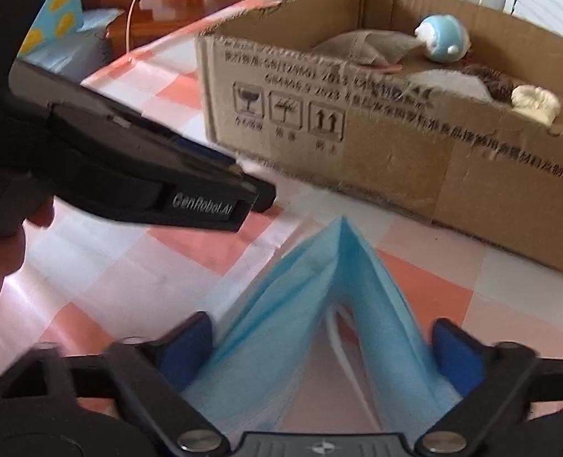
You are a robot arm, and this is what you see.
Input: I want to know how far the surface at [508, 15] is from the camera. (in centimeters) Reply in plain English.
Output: The depth of the surface at [508, 15] is 31 cm.
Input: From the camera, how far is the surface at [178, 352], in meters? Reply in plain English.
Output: Along the camera's viewing axis, the surface at [178, 352] is 0.11 m out.
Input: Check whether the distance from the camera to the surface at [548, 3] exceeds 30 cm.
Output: Yes
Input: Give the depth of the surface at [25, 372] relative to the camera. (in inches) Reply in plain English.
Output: The range from the camera to the surface at [25, 372] is 3 in.
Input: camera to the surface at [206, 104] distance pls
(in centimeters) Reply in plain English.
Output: The distance from the camera to the surface at [206, 104] is 25 cm.
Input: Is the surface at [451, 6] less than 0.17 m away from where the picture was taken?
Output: No
